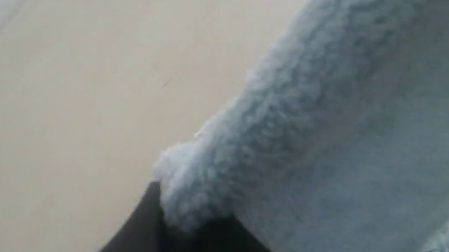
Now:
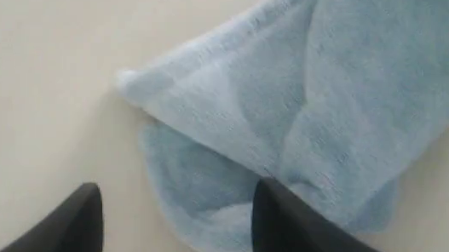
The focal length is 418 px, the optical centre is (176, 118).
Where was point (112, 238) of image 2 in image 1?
out of view
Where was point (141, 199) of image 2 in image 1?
out of view
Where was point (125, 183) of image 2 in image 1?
out of view
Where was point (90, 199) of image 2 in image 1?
on the gripper
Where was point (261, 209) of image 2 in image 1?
on the gripper
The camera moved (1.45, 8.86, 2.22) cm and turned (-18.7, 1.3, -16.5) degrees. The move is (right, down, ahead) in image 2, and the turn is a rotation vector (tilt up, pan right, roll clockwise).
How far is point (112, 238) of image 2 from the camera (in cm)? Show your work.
In image 1: out of view, so can't triangulate
Depth by eye ≈ 31.0 cm
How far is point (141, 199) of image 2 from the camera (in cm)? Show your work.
In image 1: out of view, so can't triangulate
Depth by eye ≈ 31.8 cm
